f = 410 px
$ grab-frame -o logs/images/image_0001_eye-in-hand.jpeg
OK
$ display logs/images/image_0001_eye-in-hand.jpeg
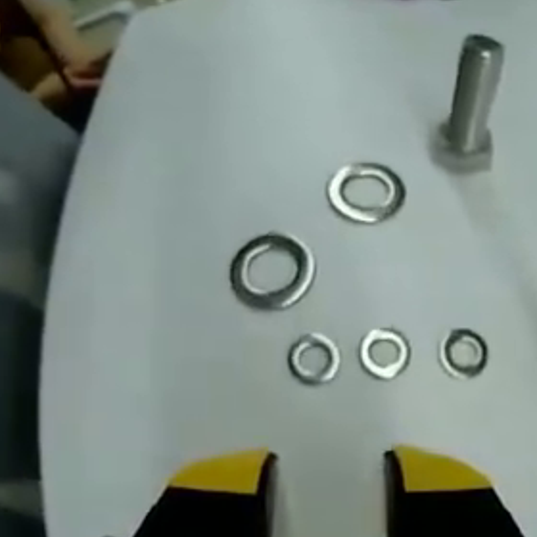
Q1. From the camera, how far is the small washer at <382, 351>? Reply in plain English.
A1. I'd say 14.9 cm.

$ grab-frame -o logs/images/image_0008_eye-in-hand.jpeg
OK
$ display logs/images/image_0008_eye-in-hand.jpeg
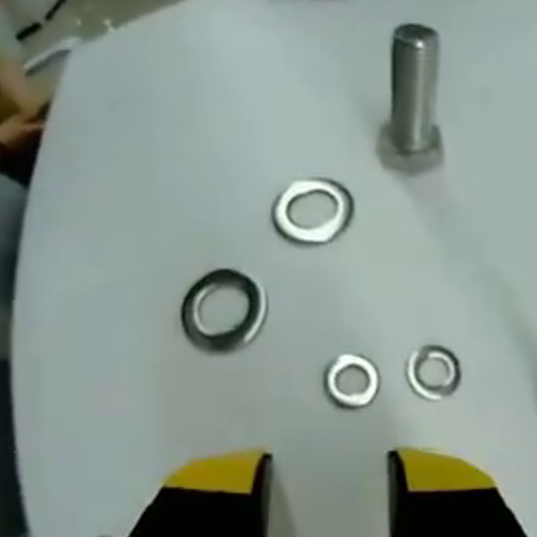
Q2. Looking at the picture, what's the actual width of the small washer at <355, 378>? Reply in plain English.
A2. roughly 1.9 cm

